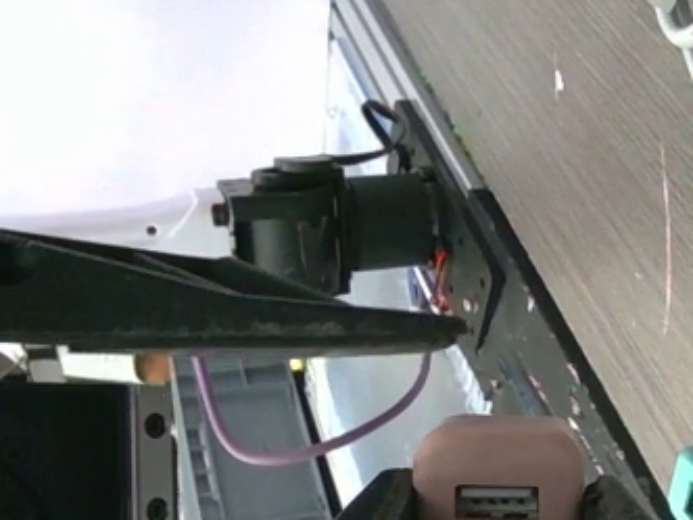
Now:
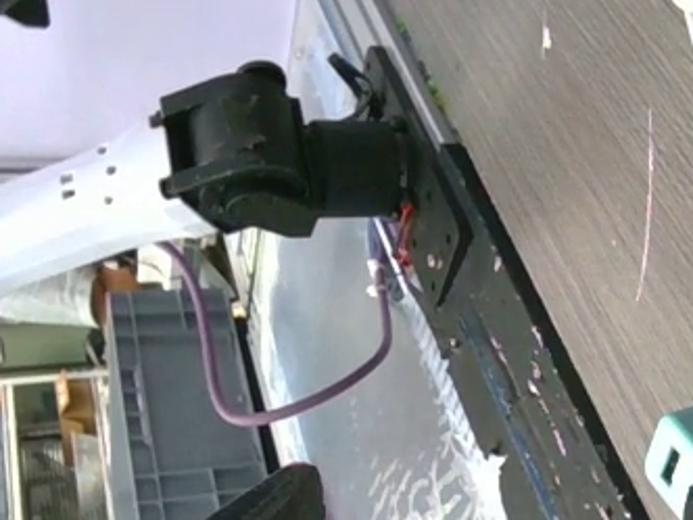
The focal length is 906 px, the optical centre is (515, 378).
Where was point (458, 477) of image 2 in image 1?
hidden
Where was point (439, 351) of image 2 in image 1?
[482, 393]
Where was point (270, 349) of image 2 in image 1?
[326, 399]
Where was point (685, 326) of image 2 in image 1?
out of view
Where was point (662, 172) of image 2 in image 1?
[678, 203]
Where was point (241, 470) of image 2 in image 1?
out of view
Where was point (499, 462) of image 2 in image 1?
hidden
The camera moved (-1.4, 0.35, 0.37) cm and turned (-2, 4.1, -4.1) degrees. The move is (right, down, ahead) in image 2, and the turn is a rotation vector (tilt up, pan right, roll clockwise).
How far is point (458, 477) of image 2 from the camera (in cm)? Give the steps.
Same point in image 1: hidden, so can't triangulate
Depth: about 57.9 cm
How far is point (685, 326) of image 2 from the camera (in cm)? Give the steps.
Same point in image 1: out of view, so can't triangulate
Depth: about 36.3 cm
